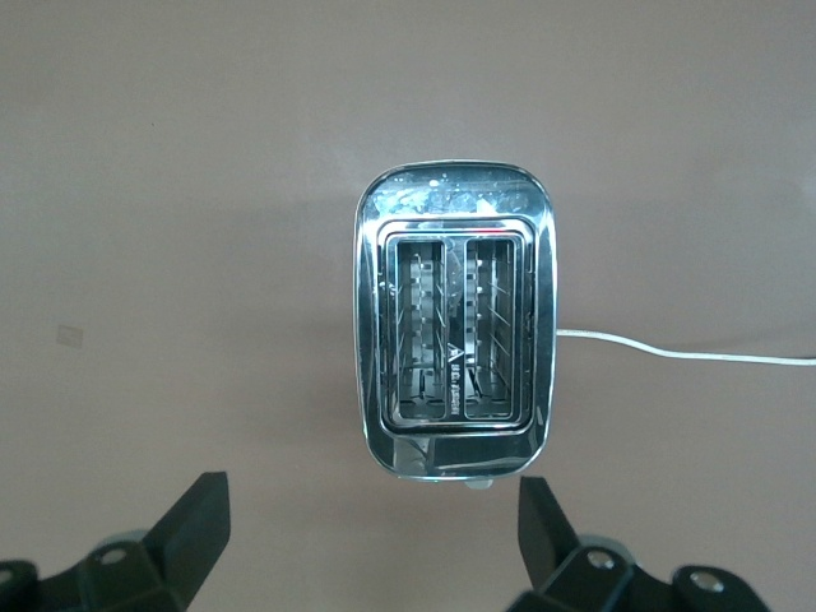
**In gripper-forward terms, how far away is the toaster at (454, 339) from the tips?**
Roughly 9 in ahead of the tips.

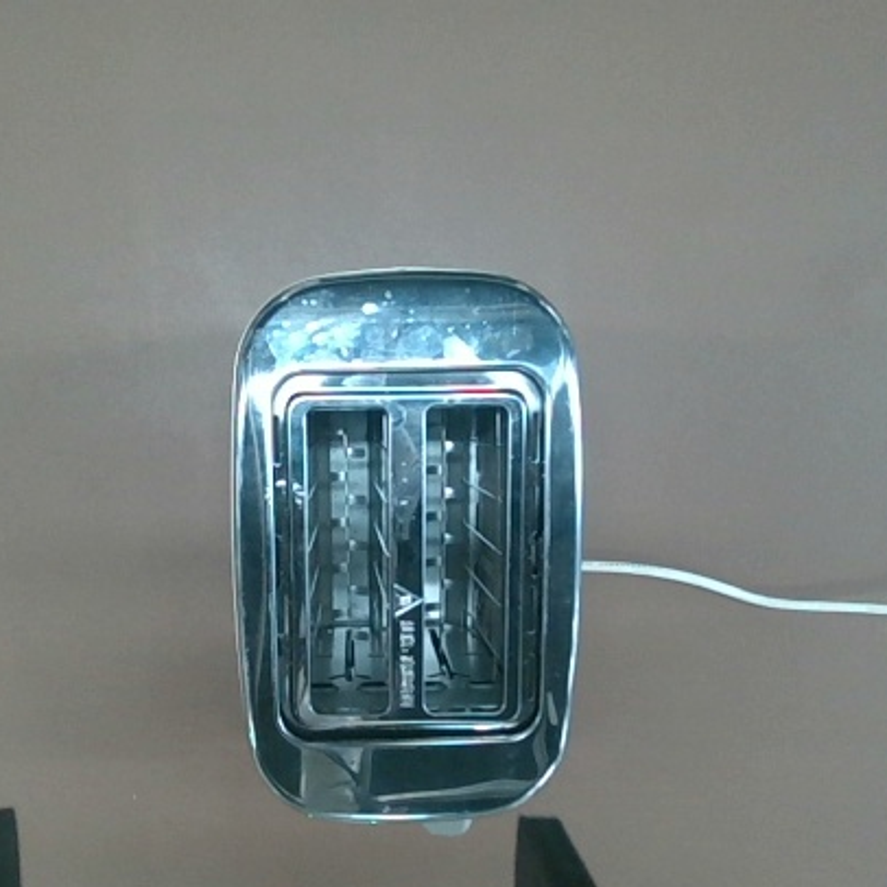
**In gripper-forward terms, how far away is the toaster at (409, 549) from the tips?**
Roughly 9 in ahead of the tips.

